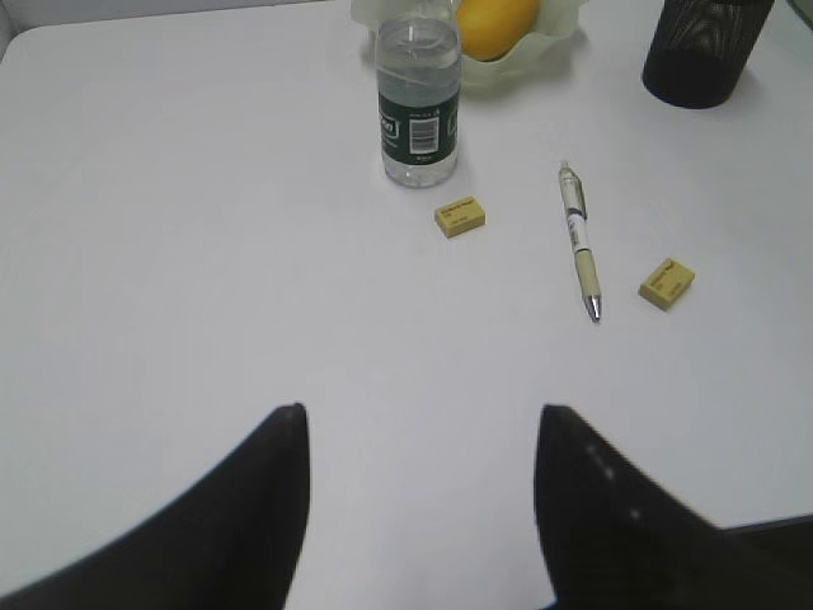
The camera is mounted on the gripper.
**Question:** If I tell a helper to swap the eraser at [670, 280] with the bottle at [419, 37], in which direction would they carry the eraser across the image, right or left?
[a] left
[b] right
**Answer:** a

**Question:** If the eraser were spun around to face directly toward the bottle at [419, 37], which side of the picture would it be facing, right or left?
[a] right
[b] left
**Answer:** b

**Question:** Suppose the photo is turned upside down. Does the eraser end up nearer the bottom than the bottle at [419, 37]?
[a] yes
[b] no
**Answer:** b

